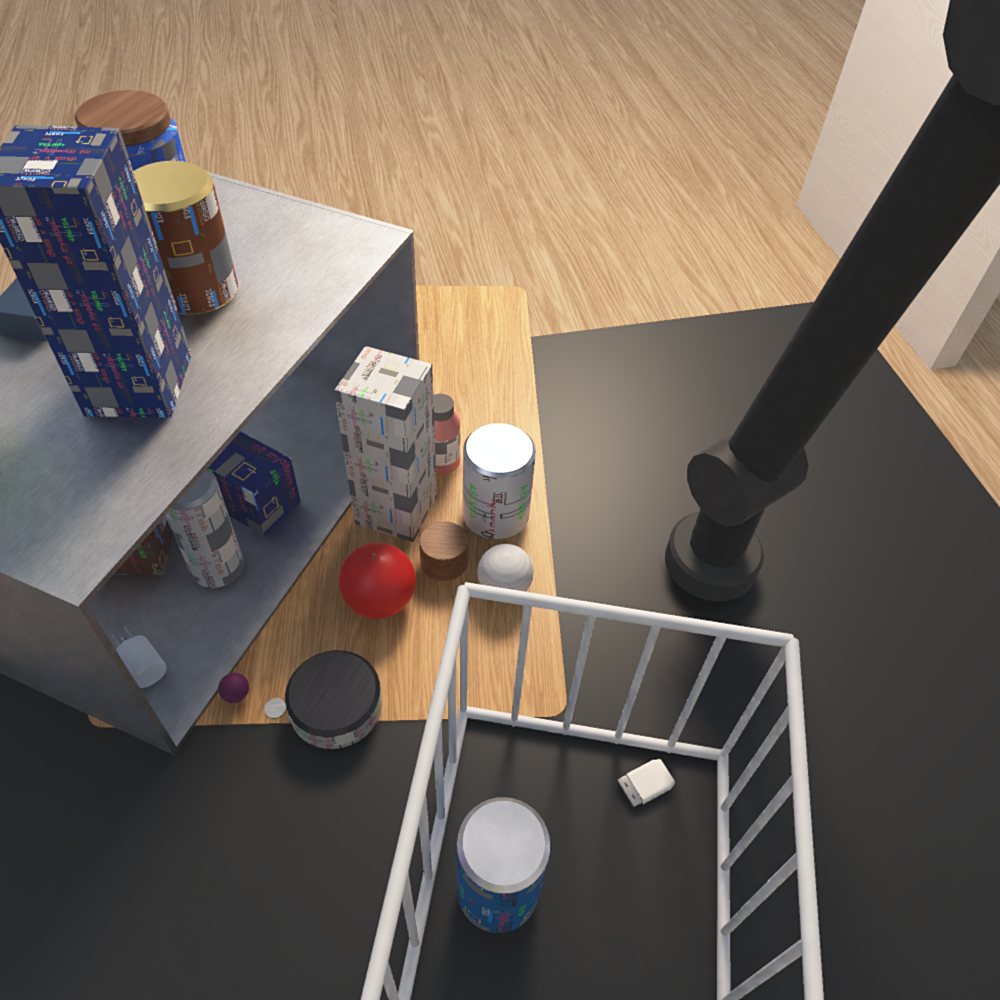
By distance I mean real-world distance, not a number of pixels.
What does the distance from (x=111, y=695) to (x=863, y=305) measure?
2.120 ft

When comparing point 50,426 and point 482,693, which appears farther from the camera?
point 482,693

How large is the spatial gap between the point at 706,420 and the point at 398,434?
43.9 centimetres

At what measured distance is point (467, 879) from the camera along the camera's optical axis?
0.593 m

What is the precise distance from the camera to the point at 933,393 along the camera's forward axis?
2384mm

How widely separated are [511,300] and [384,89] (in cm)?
267.1

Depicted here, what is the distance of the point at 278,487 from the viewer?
2.889 feet

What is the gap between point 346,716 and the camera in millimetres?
744

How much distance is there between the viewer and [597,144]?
3201 millimetres

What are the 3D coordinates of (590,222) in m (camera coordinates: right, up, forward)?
(0.306, 0.939, 2.865)

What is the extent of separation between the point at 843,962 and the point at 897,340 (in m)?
2.237

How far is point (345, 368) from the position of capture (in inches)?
40.95

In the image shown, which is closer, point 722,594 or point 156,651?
point 156,651

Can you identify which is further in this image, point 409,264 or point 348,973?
point 409,264

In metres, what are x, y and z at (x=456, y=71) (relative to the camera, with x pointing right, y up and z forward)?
(-0.182, 1.794, 3.544)

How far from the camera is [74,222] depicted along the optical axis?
539 mm

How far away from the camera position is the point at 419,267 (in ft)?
8.754
